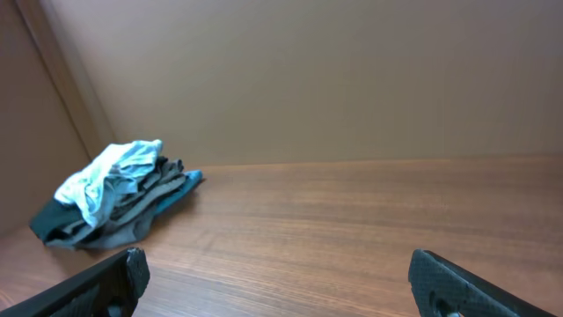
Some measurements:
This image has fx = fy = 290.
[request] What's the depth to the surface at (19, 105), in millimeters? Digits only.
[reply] 794
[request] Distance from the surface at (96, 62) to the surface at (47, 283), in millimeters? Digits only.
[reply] 648
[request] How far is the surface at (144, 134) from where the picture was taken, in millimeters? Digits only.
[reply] 923
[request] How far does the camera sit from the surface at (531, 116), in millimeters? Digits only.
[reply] 462
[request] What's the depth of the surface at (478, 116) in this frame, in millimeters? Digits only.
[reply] 494
